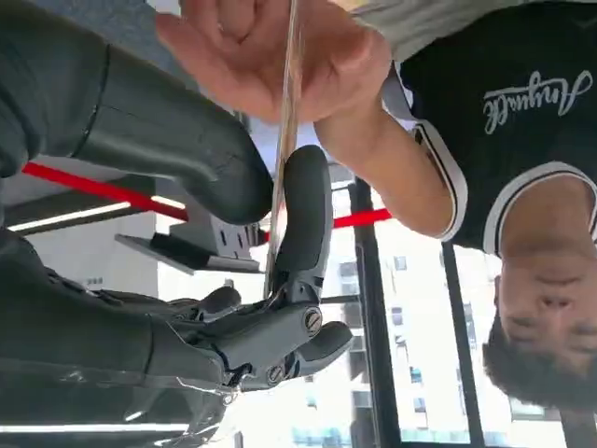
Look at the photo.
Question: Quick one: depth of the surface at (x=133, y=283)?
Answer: 308 cm

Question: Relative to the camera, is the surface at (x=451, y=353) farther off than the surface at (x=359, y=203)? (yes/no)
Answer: no

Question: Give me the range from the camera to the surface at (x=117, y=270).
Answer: 316 cm

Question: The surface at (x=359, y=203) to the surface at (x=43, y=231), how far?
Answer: 284 cm

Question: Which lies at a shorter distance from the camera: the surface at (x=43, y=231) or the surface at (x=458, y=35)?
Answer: the surface at (x=458, y=35)

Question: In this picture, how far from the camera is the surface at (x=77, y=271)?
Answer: 330 cm

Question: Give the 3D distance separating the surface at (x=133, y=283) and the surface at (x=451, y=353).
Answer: 248 cm

